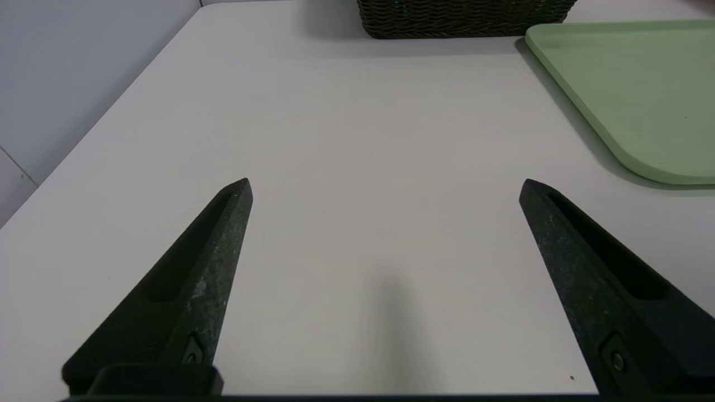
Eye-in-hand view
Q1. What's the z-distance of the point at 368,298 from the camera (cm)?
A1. 19.6 cm

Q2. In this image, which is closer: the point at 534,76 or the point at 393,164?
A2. the point at 393,164

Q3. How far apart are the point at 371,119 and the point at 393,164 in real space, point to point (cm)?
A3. 6.2 cm

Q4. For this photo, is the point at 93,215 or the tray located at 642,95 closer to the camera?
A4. the point at 93,215

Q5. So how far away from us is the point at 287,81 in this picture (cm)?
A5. 36.9 cm

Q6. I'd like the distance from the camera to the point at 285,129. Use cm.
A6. 31.0 cm

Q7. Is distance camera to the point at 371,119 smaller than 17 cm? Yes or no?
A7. no

